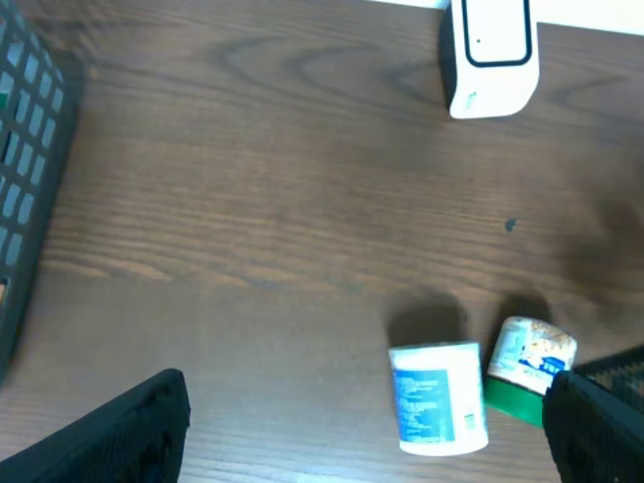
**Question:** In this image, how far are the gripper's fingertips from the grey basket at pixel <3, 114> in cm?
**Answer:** 39.4 centimeters

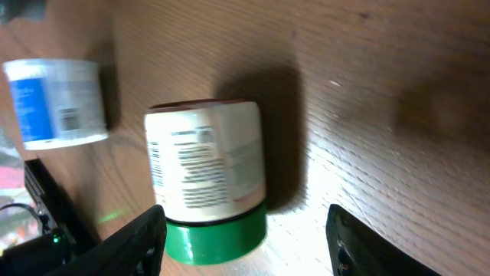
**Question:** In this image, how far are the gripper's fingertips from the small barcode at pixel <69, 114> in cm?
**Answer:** 23.4 centimeters

